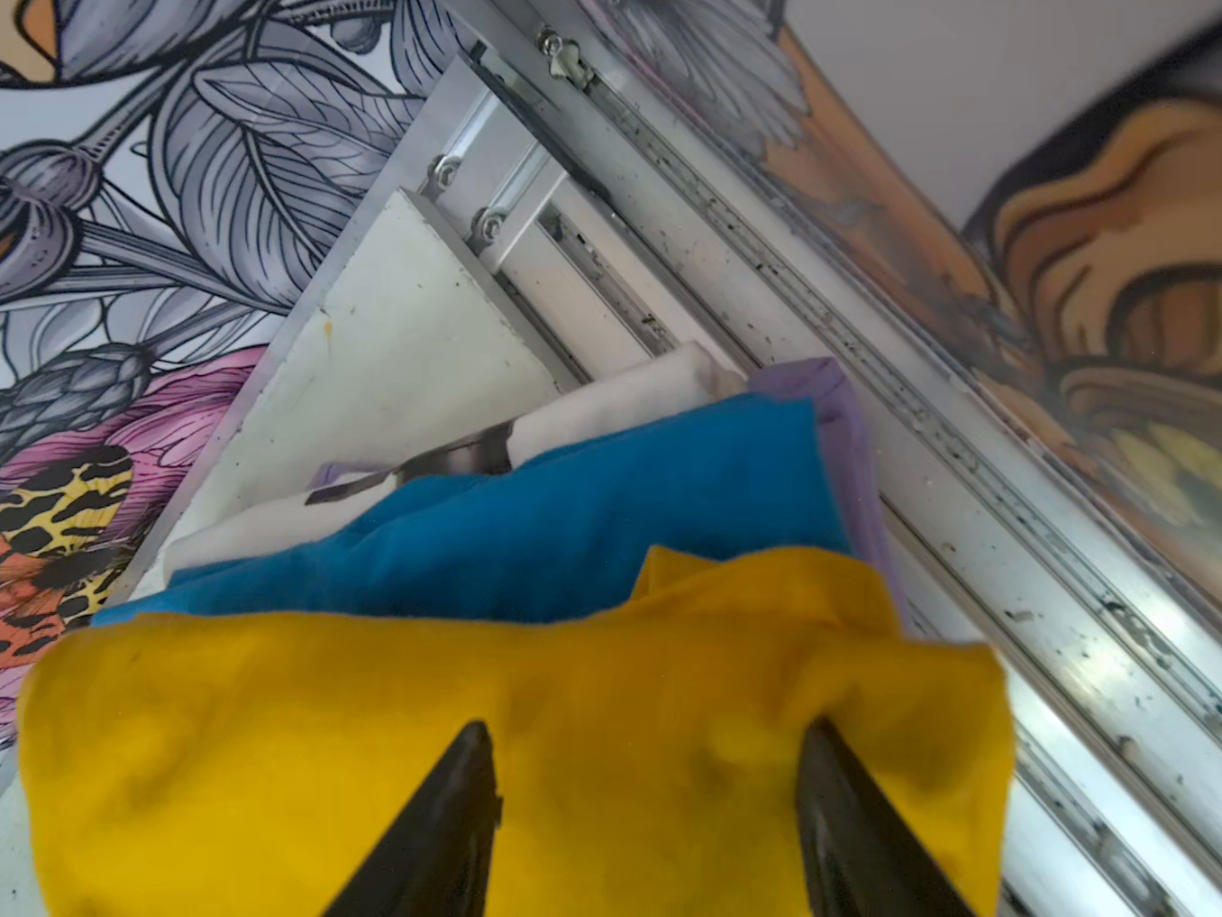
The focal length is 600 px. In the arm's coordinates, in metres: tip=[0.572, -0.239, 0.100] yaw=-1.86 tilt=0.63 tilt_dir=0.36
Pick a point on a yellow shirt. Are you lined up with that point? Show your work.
Yellow shirt: pixel (226, 746)
Going straight down, the gripper lands at: (640, 753)
Gap right in the picture ≈ -0.092 m
Gap up in the picture ≈ -0.014 m
Picture right, in the arm's axes = (cos(yaw), sin(yaw)) = (cos(-1.86), sin(-1.86)) = (-0.285, -0.958)
Picture up, in the arm's axes = (-sin(yaw), cos(yaw)) = (0.958, -0.285)
Move = gap right × picture right + gap up × picture up = -0.092 × (-0.285, -0.958) + (-0.014) × (0.958, -0.285) = (0.013, 0.092) m
Goal = tip + move = (0.572, -0.239) + (0.013, 0.092) = (0.585, -0.147) m
Distance to move = √(0.013² + 0.092²) = 0.093 m
Lined up (within 0.02 m)? 0.093 ≥ 0.02, so no
